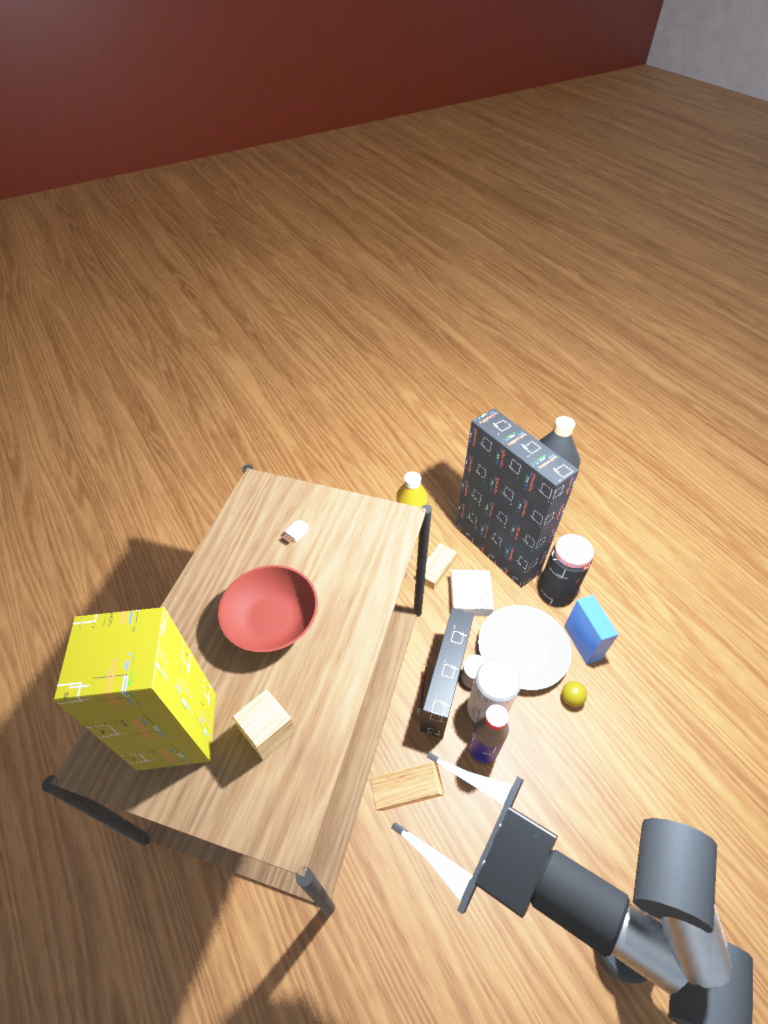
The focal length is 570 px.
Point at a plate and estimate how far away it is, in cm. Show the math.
Position in the image: (527, 644)
Edges: (490, 615), (563, 675)
Size in the image = √((563 - 490)² + (675 - 615)²) = 94 px
True size ≈ 15.4 cm
Distance = focal length · true size / size in the image = 570 · 15.4 / 94 = 93.4 cm
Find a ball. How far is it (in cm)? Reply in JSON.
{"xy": [574, 693], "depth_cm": 91.5}
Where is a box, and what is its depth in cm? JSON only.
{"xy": [512, 495], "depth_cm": 96.1}
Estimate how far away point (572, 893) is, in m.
0.480
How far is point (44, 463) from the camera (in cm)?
129.7
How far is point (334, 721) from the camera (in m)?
0.628
